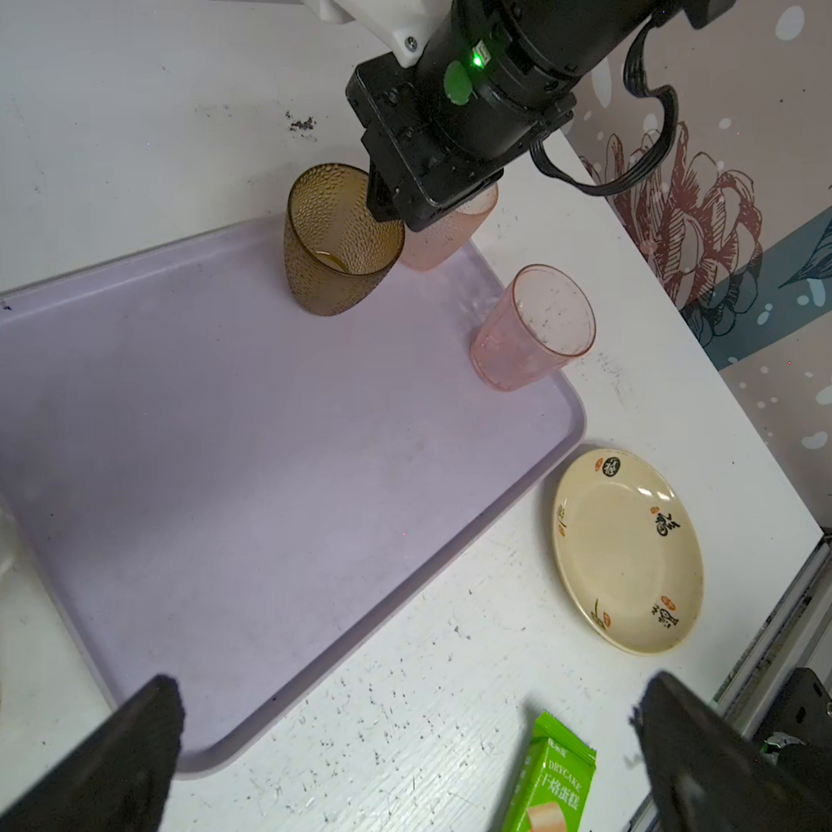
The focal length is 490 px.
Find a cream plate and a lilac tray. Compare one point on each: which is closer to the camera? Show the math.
Cream plate: at (624, 543), depth ≈ 40.2 cm
Lilac tray: at (247, 461), depth ≈ 30.8 cm
Depths: 30.8 < 40.2
Answer: lilac tray
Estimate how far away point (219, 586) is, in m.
0.28
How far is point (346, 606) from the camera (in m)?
0.30
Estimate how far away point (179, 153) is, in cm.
37.1
